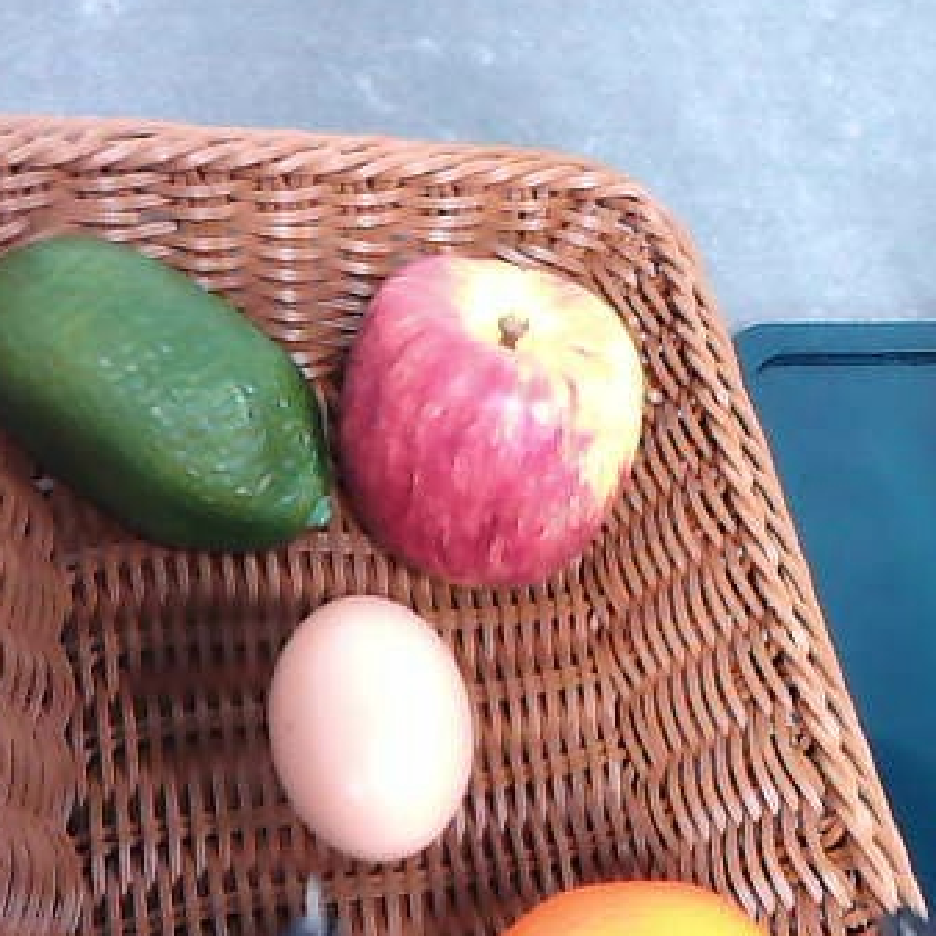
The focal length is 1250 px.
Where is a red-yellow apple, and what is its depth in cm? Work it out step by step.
Pixel: (494, 386)
Opposite edges: (452, 580), (523, 269)
Apparent span = sqrt((523 - 452)^2 + (580 - 269)^2) = 319 px
Actual span: about 7.5 cm
Depth = focal length * actual span / apparent span = 1250 * 7.5 / 319 = 29.4 cm
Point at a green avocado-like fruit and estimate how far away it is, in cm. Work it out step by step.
Pixel: (137, 386)
Opposite edges: (90, 497), (223, 300)
Apparent span = sqrt((223 - 90)^2 + (497 - 300)^2) = 238 px
Actual span: about 5.3 cm
Depth = focal length * actual span / apparent span = 1250 * 5.3 / 238 = 27.8 cm
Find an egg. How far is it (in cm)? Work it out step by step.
Pixel: (372, 718)
Opposite edges: (371, 596), (371, 859)
Apparent span = 859 - 596 = 263 px
Actual span: about 5.7 cm
Depth = focal length * actual span / apparent span = 1250 * 5.7 / 263 = 27.1 cm
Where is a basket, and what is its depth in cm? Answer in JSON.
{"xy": [76, 837], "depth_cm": 27.2}
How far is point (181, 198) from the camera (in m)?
0.30
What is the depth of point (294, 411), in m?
0.28
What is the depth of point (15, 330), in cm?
26.5
